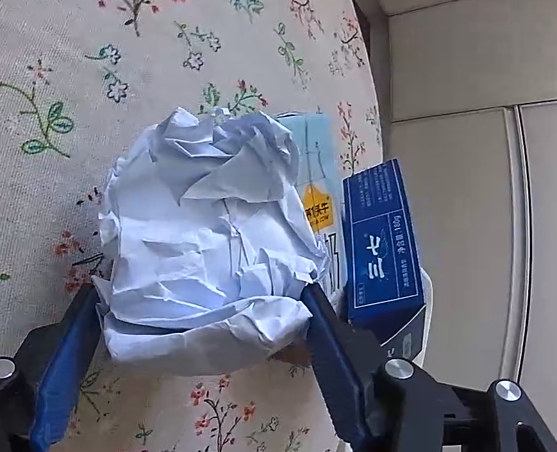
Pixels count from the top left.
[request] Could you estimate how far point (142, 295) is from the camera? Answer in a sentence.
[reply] The camera is 9.5 cm from point (142, 295).
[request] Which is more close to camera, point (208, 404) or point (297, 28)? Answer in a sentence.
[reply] Point (208, 404) is closer.
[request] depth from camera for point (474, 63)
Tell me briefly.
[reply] 82.2 cm or so.
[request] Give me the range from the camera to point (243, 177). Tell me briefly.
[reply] Approximately 11.1 cm.
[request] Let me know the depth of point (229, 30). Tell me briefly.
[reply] Estimated at 18.6 cm.
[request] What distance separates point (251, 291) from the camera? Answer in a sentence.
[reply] It's about 10.7 cm away.
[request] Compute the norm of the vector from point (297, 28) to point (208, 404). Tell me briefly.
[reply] 22.9 cm
